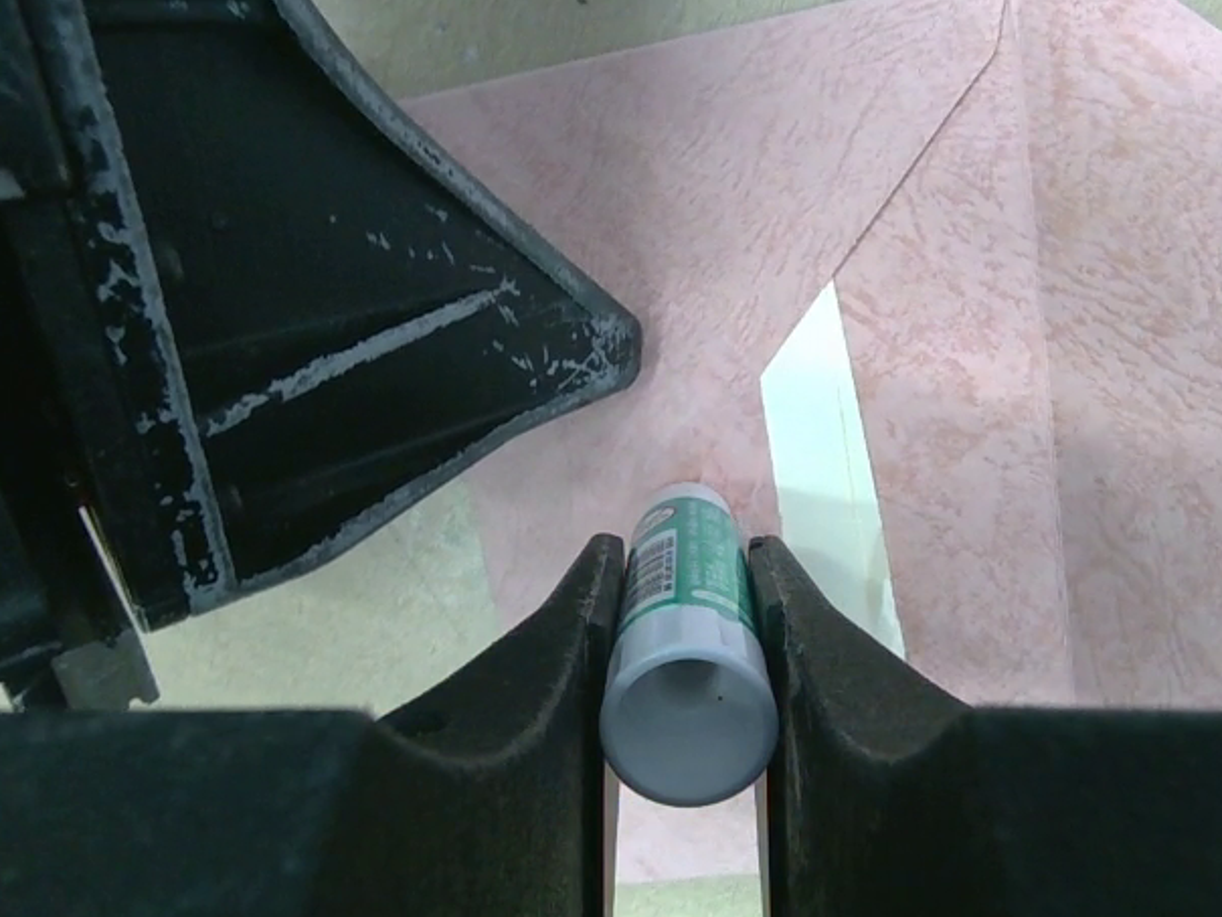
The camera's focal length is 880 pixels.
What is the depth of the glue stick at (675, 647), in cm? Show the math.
Real span ≈ 1.8 cm
Edge pixels: (612, 660), (754, 631)
Apparent span = √((754 − 612)² + (660 − 631)²) = 145 px
Depth = focal length × real span ÷ apparent span = 880 × 1.8 ÷ 145 = 10.9 cm
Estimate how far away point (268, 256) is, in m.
0.100
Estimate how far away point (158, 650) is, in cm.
19.3
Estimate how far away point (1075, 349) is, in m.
0.153
